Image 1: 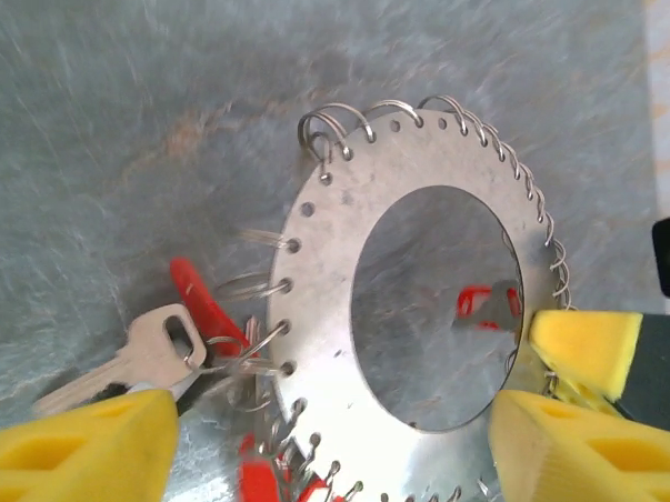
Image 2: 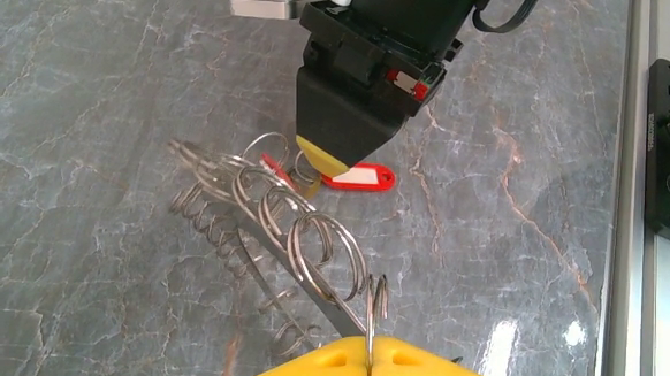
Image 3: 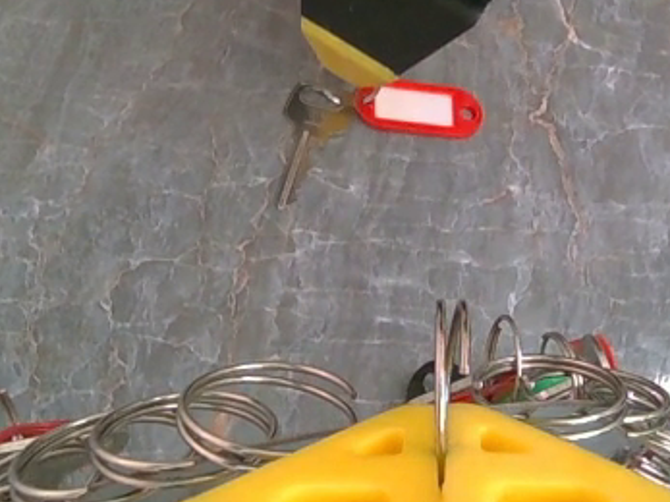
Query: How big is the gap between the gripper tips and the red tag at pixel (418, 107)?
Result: Roughly 20 cm
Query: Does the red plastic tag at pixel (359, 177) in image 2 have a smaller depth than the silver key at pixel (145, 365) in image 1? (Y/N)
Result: N
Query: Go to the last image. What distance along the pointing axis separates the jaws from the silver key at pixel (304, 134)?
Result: Roughly 18 cm
